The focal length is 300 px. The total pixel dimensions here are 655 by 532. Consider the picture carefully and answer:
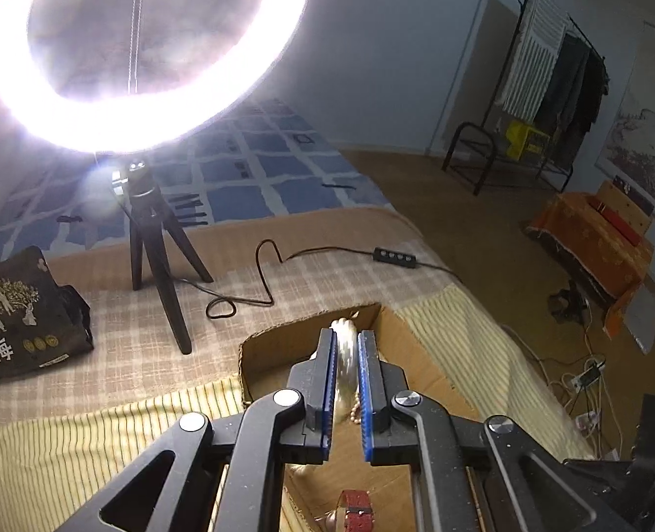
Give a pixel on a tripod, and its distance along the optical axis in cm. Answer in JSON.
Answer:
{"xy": [158, 256], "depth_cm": 26.4}

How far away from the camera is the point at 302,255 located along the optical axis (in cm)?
45.6

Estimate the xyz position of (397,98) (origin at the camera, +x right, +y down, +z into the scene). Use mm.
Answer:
(420, -1034, 1636)

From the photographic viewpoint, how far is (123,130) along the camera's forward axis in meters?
0.180

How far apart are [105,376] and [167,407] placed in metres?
0.089

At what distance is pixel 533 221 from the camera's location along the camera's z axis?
1.391 meters

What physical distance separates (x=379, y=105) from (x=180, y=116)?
1721mm

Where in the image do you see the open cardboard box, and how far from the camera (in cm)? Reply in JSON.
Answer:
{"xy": [267, 345], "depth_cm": 27.8}

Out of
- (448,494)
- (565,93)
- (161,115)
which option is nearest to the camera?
(448,494)

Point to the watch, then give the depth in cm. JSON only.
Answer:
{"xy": [355, 523], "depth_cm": 15.5}

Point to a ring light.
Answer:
(147,49)

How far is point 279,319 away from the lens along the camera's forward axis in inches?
14.33

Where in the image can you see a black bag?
[9,314]

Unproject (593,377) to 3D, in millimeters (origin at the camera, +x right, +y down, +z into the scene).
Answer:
(849, 368, 646)

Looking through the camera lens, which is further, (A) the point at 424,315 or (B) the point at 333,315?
(A) the point at 424,315

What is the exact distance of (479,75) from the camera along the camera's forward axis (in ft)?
5.414

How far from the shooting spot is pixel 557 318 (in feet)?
3.116

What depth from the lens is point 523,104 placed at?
4.750ft

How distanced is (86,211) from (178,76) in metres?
0.462

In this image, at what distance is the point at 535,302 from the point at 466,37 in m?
1.700

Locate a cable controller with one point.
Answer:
(393,256)

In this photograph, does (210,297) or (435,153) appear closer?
(210,297)

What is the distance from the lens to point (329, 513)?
20.1cm
